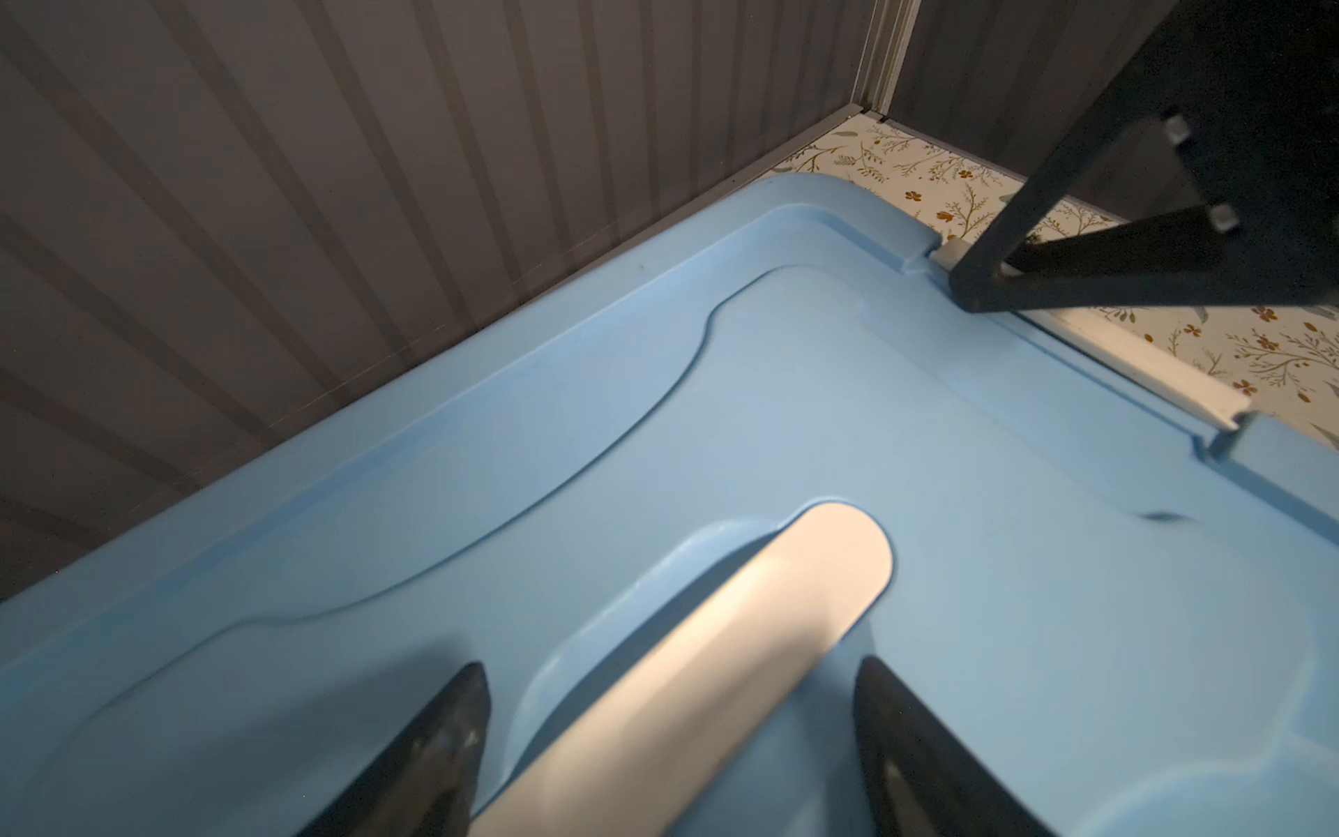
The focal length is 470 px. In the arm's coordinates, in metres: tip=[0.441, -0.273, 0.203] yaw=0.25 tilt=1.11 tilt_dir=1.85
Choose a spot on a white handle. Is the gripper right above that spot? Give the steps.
White handle: pixel (621, 774)
Going straight down, the gripper lands at: (667, 693)
Offset right in the image ≈ -0.009 m
Offset up in the image ≈ -0.012 m
Image right, in the arm's axes = (cos(yaw), sin(yaw)) = (cos(0.25), sin(0.25)) = (0.969, 0.247)
Image up, in the arm's axes = (-sin(yaw), cos(yaw)) = (-0.247, 0.969)
Move = offset right * image right + offset up * image up = -0.009 * (0.969, 0.247) + (-0.012) * (-0.247, 0.969) = (-0.006, -0.014) m
New position = tip + move = (0.441, -0.273) + (-0.006, -0.014) = (0.435, -0.287) m
Distance to move = sqrt((-0.006)^2 + (-0.014)^2) = 0.015 m
Lined up (within 0.02 m)? 0.015 < 0.02, so yes
